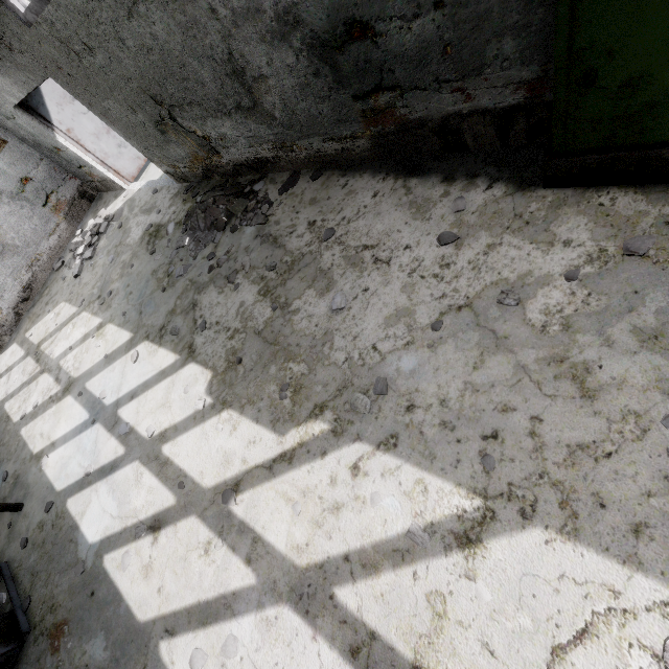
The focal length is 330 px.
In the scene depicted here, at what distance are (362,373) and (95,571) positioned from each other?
383cm

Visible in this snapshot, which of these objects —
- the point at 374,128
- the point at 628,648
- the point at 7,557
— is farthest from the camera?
the point at 7,557

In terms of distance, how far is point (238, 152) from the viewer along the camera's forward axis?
191 inches

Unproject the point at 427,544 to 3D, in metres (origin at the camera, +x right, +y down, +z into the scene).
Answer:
(0.63, 1.42, 2.26)

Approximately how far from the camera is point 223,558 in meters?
3.03

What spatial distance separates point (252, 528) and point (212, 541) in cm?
49

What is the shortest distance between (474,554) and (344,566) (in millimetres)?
948

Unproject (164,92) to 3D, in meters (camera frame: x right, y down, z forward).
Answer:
(-2.17, -3.09, 4.27)

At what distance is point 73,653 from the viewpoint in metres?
3.49

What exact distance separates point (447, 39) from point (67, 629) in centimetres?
672

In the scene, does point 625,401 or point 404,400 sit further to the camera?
point 404,400

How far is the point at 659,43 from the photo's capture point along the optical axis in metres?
1.73

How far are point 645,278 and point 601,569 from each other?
5.92ft

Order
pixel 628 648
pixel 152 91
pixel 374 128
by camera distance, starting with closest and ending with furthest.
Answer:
pixel 628 648, pixel 374 128, pixel 152 91

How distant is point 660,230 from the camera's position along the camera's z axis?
7.48 ft

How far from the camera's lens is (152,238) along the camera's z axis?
6309 mm

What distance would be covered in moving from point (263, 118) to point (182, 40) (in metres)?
1.02

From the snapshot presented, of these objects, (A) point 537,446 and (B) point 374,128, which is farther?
(B) point 374,128

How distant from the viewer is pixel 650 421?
1.95 m

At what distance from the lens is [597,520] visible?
6.27 ft

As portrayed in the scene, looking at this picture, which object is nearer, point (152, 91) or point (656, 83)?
point (656, 83)

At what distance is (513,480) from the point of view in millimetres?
2172

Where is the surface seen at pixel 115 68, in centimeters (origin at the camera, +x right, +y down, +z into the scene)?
(-275, -335, 421)
